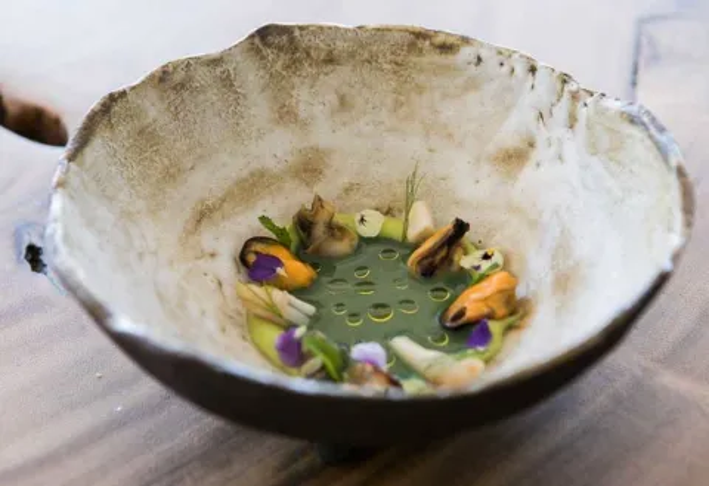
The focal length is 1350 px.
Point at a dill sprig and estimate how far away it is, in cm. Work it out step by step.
Location: (411, 198)
Opposite edges: (402, 240), (417, 163)
Apparent span = sqrt((417 - 402)**2 + (240 - 163)**2) = 78 px
True span ~ 3.0 cm
Distance = focal length * true span / apparent span = 1350 * 3.0 / 78 = 51.9 cm
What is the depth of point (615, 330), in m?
0.36
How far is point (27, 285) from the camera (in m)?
0.48
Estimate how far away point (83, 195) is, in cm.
42.3
